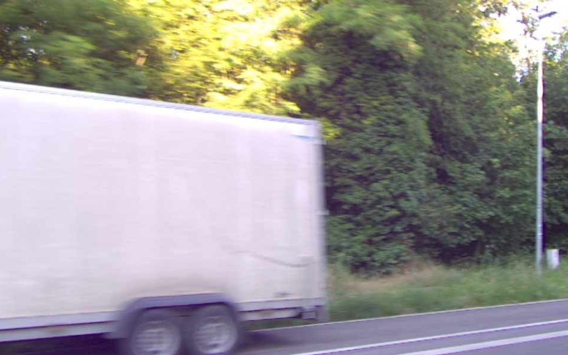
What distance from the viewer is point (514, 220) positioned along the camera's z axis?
22849 mm

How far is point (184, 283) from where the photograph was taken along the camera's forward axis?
6.42 m

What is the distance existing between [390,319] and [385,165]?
27.6 ft

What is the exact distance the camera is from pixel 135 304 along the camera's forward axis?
19.6ft

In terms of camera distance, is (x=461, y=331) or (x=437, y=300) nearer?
(x=461, y=331)

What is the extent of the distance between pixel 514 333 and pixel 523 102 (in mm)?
19058

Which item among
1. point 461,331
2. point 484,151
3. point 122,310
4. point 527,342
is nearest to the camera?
point 122,310

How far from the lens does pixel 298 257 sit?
740cm

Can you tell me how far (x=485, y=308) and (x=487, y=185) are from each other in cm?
1150

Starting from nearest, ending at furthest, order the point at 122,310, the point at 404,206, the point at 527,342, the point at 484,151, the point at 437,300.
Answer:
the point at 122,310 → the point at 527,342 → the point at 437,300 → the point at 404,206 → the point at 484,151

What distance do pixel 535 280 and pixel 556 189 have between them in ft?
41.6

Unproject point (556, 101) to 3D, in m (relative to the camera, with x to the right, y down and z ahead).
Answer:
(11.65, -3.10, 26.67)

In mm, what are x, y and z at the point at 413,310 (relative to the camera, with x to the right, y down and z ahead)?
(2302, 2292, 10647)

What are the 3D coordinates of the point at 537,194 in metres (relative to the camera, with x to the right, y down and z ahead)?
(8.97, 0.63, 21.76)

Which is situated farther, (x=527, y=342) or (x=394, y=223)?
(x=394, y=223)

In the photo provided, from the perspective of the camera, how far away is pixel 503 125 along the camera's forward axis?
969 inches

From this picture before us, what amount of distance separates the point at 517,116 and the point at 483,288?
44.0 feet

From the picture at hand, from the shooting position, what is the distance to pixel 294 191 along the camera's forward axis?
7512 mm

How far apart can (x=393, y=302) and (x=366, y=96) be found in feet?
26.6

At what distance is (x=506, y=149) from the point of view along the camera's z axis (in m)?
20.9

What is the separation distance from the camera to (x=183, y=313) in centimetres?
633

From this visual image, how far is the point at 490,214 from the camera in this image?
21.0m

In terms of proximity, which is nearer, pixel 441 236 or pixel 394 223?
pixel 394 223
